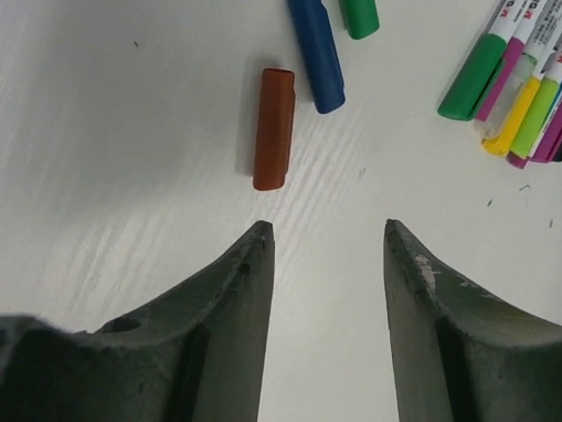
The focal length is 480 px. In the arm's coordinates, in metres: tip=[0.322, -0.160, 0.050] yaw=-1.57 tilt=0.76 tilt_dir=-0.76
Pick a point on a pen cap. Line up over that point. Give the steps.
Pen cap: at (308, 12)
Where the gripper would land: (277, 192)
Gap right in the picture ~ 0.013 m
Gap up in the picture ~ 0.063 m
Picture right, in the arm's axes = (cos(yaw), sin(yaw)) = (cos(-1.57), sin(-1.57)) = (0.001, -1.000)
Picture up, in the arm's axes = (-sin(yaw), cos(yaw)) = (1.000, 0.001)
Move = gap right * picture right + gap up * picture up = 0.013 * (0.001, -1.000) + 0.063 * (1.000, 0.001) = (0.063, -0.013) m
New position = tip + move = (0.322, -0.160) + (0.063, -0.013) = (0.385, -0.173) m
Length of the move = sqrt(0.063**2 + (-0.013)**2) = 0.064 m
Lined up before the move (within 0.02 m)? 0.064 >= 0.02, so no
